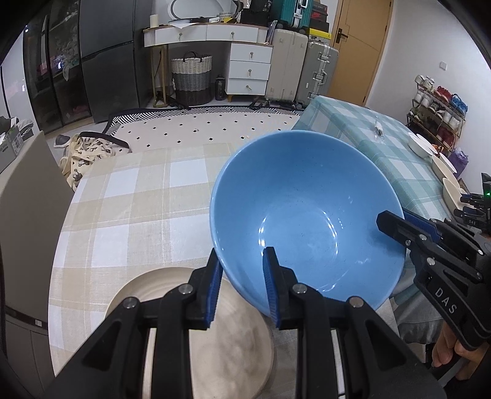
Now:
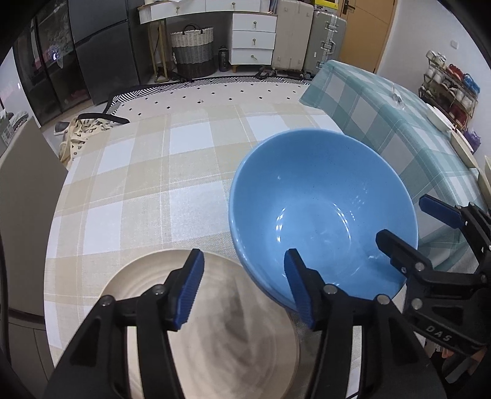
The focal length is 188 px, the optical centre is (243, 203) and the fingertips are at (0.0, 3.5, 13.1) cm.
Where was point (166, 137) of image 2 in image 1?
[167, 170]
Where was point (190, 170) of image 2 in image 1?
[188, 202]
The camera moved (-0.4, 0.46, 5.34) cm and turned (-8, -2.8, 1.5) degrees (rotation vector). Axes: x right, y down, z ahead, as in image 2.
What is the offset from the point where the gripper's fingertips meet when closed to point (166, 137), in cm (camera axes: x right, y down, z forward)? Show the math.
In image 1: (167, 170)
Lens distortion: too large to triangulate
Depth by eye ≈ 30.1 cm
Right of the camera ≈ -13.7 cm
Down from the camera ≈ -11.7 cm
From the fingertips = (right, down, depth) − fingertips = (-13.7, -11.7, 30.1) − (0.0, 3.5, 13.1) = (-13.7, -15.2, 17.0) cm
Would closing now pinch that exact spot? no
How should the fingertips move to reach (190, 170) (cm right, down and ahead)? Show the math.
In image 1: (188, 202)
Lens distortion: small
Corrected for the turn = (188, 202) rotated by (8, 2.8, -1.5) degrees = (197, 177)
Disparity in x = 197 − 190 = 7 px, too small to triangulate
Depth by eye ≈ 26.3 cm
Right of the camera ≈ -7.7 cm
Down from the camera ≈ -4.8 cm
From the fingertips = (right, down, depth) − fingertips = (-7.7, -4.8, 26.3) − (0.0, 3.5, 13.1) = (-7.7, -8.3, 13.2) cm
Would closing now pinch that exact spot? no
